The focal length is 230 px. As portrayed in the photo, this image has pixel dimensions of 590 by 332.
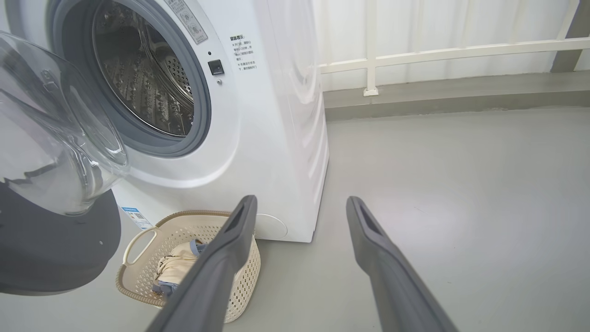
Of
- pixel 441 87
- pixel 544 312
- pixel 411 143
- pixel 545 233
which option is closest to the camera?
pixel 544 312

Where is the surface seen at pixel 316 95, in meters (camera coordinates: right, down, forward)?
(0.063, -0.199, 0.636)

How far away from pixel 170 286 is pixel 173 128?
0.35 metres

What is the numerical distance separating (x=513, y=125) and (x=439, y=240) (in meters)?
0.65

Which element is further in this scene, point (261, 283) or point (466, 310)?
point (261, 283)

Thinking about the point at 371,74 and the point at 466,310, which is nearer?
the point at 466,310

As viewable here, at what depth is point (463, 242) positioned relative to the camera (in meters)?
0.51

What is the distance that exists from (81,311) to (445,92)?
4.847ft

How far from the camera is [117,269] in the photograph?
2.116 feet

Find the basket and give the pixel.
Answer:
(138, 240)

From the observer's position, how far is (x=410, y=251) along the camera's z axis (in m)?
0.52

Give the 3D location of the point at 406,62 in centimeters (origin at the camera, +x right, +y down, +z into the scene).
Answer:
(50.0, -46.2, 99.9)

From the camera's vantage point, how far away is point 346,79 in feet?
3.82

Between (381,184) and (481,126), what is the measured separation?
51.2 centimetres

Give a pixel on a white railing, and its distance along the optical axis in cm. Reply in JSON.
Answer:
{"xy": [442, 51], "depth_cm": 93.8}

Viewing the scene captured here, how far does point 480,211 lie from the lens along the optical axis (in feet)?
1.86

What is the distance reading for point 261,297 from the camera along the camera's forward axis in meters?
0.51

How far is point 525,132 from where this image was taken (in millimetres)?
772

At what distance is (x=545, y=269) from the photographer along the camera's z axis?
1.407ft
